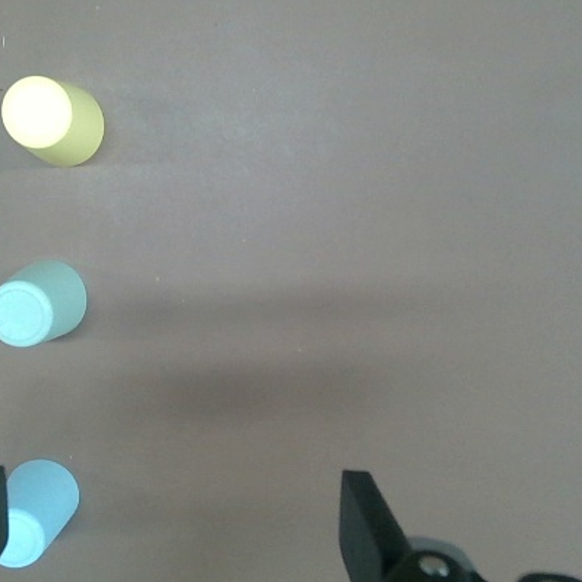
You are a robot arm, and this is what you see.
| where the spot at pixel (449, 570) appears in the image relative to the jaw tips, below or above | below |
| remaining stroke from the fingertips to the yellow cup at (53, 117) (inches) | 12.0 |
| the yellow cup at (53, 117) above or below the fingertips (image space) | above |
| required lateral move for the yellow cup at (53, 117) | left |
